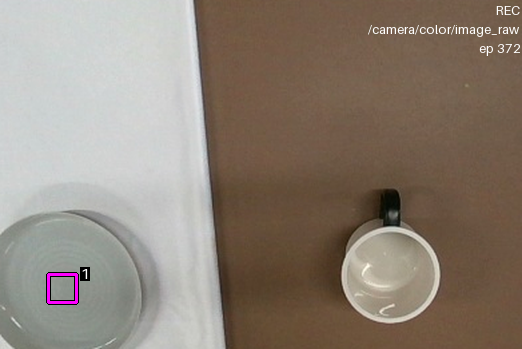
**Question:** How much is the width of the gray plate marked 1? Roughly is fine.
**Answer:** About 188 mm across.

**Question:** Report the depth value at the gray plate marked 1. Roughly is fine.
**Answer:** Depth: 596 mm.

